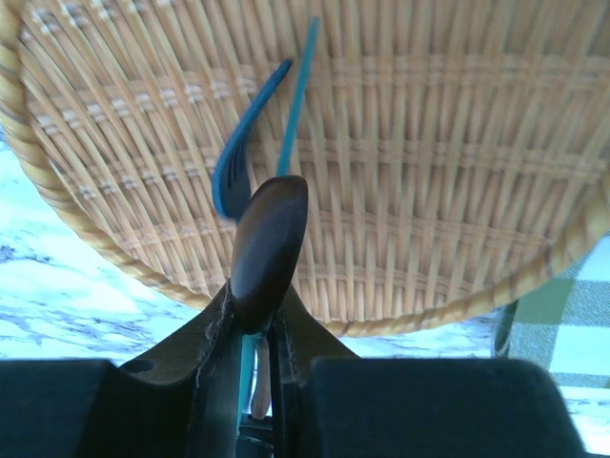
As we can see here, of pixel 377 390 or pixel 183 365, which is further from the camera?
pixel 183 365

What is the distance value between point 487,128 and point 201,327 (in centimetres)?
8.9

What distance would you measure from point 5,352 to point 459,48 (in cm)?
40.2

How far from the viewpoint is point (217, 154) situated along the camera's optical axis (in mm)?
132

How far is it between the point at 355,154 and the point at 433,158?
0.023m

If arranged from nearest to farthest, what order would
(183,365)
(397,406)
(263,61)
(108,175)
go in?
(397,406) < (183,365) < (263,61) < (108,175)

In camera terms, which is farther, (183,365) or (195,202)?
(195,202)

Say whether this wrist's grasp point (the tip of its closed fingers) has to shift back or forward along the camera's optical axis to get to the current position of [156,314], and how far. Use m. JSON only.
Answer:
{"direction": "forward", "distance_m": 0.095}

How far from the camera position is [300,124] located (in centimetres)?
12.3

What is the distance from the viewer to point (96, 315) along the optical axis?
0.836 ft

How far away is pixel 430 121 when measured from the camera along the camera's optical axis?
0.376 ft

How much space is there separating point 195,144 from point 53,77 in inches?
1.66

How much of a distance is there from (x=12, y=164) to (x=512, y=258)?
192 mm

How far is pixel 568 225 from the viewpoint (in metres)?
0.124

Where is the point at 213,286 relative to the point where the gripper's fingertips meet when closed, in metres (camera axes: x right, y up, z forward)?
(-0.023, -0.004, 0.029)

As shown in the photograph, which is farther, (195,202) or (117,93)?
(195,202)

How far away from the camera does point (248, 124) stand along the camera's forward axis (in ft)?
0.389

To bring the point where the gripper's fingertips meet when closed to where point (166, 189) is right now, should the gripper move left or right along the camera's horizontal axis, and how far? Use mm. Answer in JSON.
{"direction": "left", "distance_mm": 32}

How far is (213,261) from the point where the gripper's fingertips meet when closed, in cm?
3.0

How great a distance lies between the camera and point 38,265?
21.7 centimetres

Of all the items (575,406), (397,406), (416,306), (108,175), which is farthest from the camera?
(575,406)

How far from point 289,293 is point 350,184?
42 millimetres

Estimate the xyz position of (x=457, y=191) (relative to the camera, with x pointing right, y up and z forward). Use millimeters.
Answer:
(47, 12, 130)

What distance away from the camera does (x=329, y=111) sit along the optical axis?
11.8 cm

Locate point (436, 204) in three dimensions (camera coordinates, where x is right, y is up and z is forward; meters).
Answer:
(0.042, 0.008, 0.136)

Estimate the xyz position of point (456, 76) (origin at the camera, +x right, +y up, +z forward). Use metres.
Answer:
(0.037, 0.037, 0.103)

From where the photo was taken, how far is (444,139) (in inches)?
4.67
